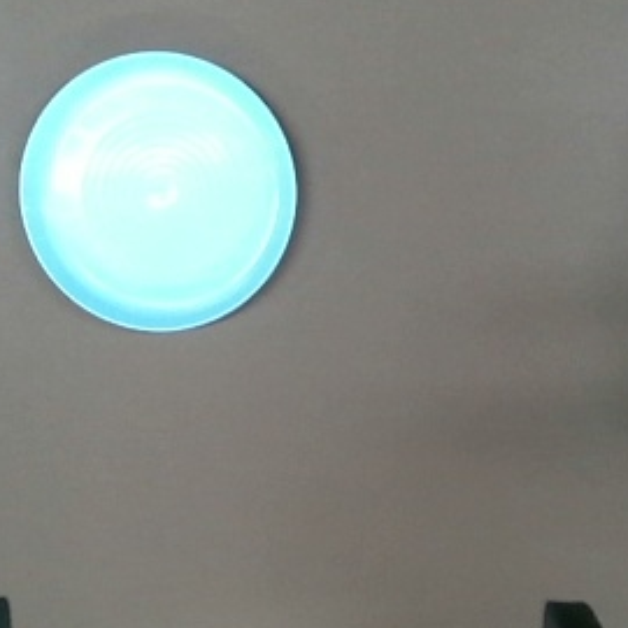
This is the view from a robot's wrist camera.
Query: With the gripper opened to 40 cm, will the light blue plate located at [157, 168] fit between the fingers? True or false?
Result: True
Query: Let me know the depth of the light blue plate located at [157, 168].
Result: 60.9 cm
